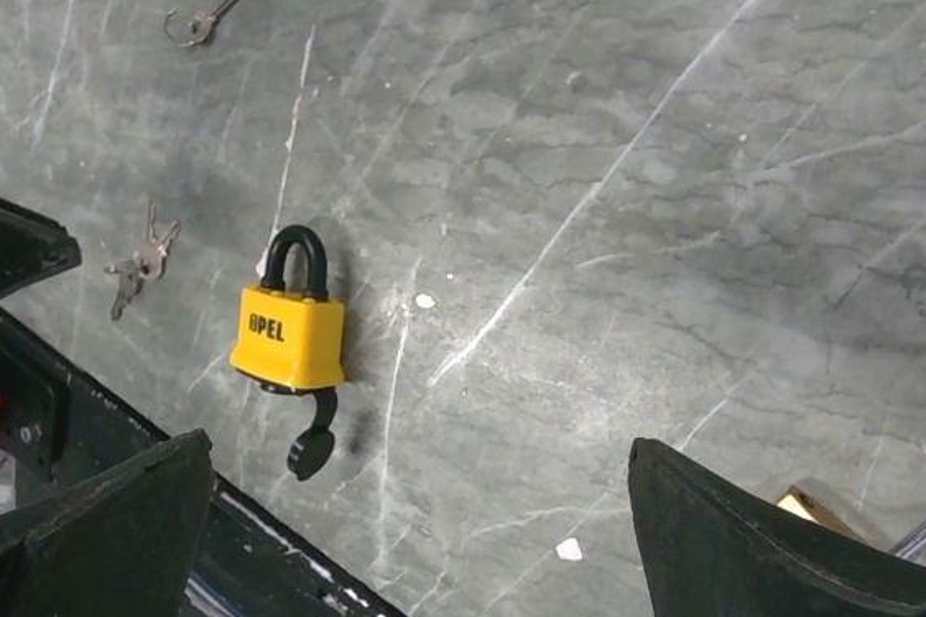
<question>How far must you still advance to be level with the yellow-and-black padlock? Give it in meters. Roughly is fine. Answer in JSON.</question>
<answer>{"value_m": 0.10}</answer>
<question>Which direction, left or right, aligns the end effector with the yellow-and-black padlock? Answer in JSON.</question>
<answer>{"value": "left"}</answer>
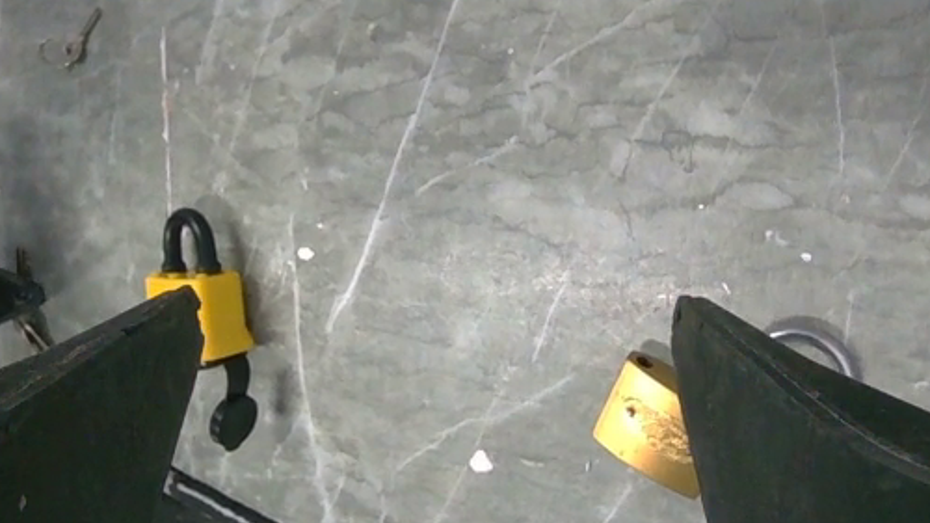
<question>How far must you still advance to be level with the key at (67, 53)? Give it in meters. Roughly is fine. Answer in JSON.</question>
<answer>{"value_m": 0.22}</answer>
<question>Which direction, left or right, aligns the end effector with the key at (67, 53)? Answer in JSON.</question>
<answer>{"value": "left"}</answer>
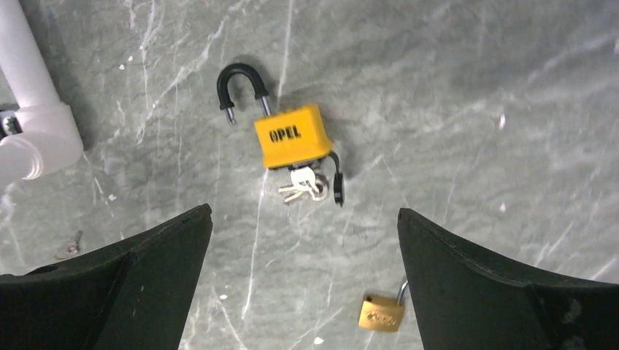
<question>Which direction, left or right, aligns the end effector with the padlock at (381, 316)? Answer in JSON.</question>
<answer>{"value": "right"}</answer>
